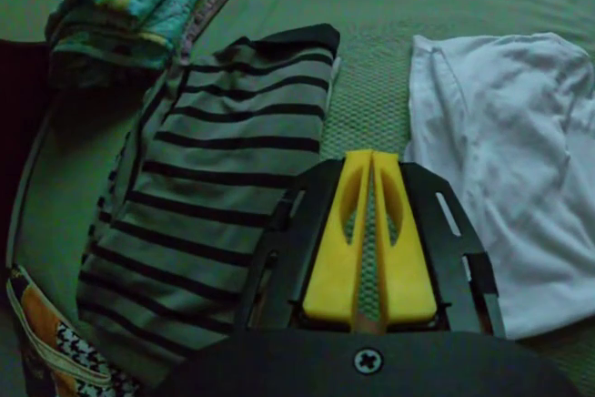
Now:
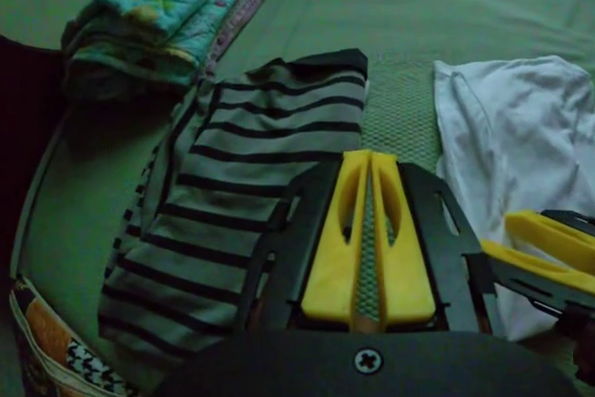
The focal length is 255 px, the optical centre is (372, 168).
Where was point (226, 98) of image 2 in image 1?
[192, 81]
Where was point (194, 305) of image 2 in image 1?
[158, 291]
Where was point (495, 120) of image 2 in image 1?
[473, 102]
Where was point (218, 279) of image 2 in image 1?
[178, 266]
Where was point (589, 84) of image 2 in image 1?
[589, 66]
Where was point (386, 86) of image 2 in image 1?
[358, 64]
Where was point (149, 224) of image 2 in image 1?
[118, 211]
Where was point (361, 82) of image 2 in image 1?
[328, 60]
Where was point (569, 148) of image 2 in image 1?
[559, 137]
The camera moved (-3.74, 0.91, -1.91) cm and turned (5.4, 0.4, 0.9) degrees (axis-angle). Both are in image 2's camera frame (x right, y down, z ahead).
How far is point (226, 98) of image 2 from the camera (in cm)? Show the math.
Same point in image 1: (192, 81)
Lens distortion: too large to triangulate
Depth by eye: about 27.4 cm
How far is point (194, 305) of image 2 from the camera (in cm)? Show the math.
Same point in image 1: (158, 291)
Lens distortion: too large to triangulate
Depth by eye: about 17.4 cm
